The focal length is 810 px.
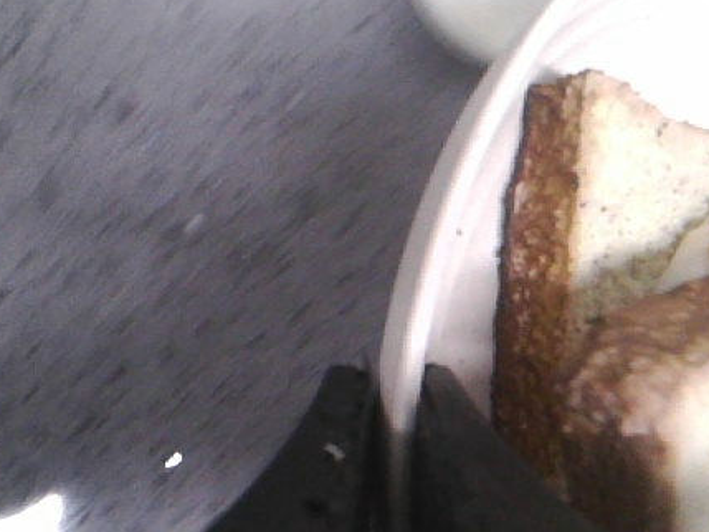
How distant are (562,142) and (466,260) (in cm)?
2.7

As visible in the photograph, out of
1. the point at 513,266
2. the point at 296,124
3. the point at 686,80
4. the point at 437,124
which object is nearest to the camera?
the point at 513,266

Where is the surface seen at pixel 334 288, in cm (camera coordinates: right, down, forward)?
(-0.5, 0.6, 22.6)

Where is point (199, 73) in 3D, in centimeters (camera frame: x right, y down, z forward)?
(-4.0, -5.0, 21.0)

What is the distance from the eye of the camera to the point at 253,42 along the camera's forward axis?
0.712 ft

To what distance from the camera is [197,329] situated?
20.8 centimetres

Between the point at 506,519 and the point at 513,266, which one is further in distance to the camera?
the point at 513,266

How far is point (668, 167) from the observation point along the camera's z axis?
0.147 m

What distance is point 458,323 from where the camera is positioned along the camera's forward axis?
0.145 meters

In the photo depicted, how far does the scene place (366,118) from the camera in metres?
0.232

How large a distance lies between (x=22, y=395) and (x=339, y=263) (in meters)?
0.086

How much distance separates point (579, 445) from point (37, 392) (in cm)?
12.4

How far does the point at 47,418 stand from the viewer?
0.191 metres

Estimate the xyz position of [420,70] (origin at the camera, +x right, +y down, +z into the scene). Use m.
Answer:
(0.020, -0.059, 0.241)

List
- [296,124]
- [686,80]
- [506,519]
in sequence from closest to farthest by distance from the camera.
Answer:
[506,519], [686,80], [296,124]

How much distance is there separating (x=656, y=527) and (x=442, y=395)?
0.041 meters

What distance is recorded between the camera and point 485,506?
8.0cm

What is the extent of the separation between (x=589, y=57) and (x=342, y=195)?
0.087 m

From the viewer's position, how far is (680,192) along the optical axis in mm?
149

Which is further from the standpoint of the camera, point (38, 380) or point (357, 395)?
point (38, 380)

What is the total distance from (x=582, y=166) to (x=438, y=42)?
11.9 cm

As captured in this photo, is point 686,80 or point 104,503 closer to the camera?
point 686,80

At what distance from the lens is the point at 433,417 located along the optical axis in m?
0.101
